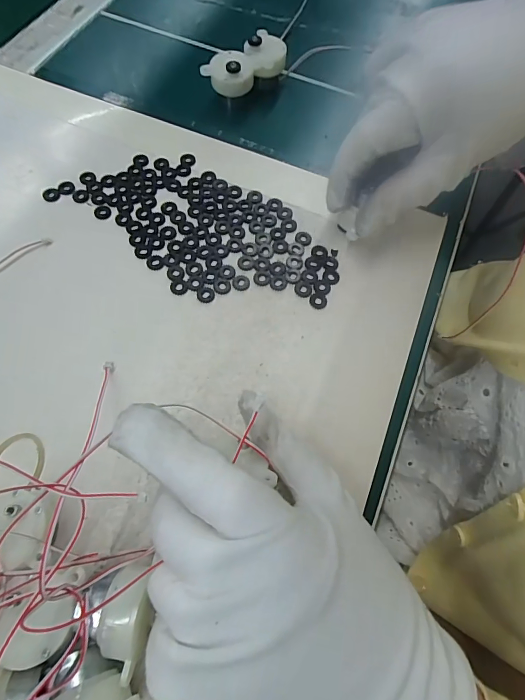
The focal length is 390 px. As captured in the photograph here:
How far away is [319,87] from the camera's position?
31.7cm

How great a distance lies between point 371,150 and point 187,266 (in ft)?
0.403

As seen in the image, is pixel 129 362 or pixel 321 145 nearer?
pixel 129 362

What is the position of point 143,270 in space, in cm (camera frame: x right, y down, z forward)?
(-7.4, -5.0, 24.0)

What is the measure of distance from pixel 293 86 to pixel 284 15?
0.086 metres

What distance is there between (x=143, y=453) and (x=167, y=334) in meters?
0.096

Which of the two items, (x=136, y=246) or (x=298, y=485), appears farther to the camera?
(x=136, y=246)

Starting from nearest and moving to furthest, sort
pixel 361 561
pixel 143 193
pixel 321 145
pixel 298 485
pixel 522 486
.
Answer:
pixel 361 561, pixel 298 485, pixel 522 486, pixel 143 193, pixel 321 145

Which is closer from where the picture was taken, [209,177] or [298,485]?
[298,485]

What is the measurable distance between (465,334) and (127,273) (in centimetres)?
21.6

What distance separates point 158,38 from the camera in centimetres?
33.3

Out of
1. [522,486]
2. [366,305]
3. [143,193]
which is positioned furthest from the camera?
[143,193]

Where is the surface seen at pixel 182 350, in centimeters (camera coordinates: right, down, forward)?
(-4.6, 0.0, 22.2)

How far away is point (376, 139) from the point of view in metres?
0.198

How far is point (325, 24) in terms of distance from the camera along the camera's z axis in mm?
351

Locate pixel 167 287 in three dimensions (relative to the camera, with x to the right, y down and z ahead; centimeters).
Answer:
(-5.8, -3.8, 23.6)

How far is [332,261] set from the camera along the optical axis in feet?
0.815

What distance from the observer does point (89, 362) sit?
0.217 meters

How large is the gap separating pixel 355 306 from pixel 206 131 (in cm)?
17.8

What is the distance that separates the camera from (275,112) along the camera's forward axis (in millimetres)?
304

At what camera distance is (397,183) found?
0.215 meters

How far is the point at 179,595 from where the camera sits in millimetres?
136

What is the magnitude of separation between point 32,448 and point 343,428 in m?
0.161
